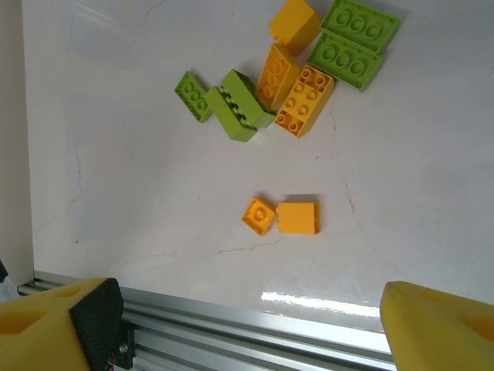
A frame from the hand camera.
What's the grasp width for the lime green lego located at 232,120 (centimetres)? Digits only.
2.5
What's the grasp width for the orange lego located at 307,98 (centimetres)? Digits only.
3.5
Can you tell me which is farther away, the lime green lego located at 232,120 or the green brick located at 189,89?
green brick
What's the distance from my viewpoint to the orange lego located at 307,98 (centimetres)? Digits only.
28.8
